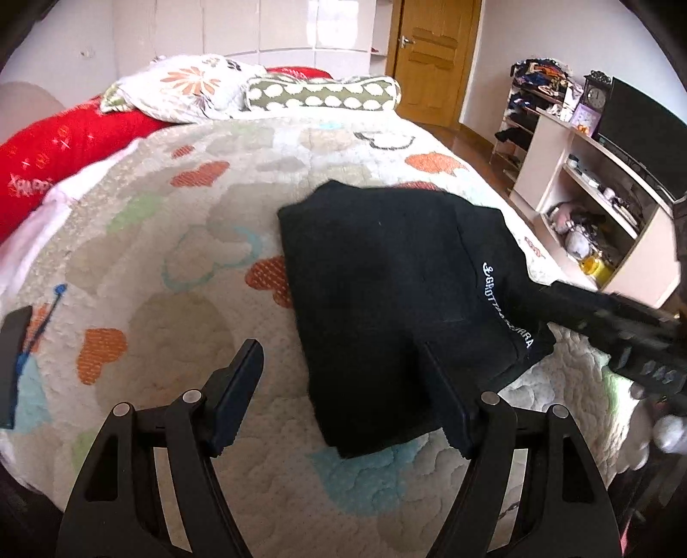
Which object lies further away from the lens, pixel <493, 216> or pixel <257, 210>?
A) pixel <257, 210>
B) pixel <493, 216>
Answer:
A)
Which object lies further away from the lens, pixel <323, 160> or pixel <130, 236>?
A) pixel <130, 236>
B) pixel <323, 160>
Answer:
B)
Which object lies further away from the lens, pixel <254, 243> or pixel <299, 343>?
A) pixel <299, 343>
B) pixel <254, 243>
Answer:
B)
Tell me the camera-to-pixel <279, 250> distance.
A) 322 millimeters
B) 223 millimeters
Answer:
B)
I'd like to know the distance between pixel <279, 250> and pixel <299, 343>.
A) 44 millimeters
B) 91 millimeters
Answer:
B)
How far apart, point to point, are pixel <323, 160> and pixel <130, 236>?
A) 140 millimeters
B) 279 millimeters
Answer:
B)
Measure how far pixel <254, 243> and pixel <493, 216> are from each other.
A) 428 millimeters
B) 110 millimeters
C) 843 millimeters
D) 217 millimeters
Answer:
D)
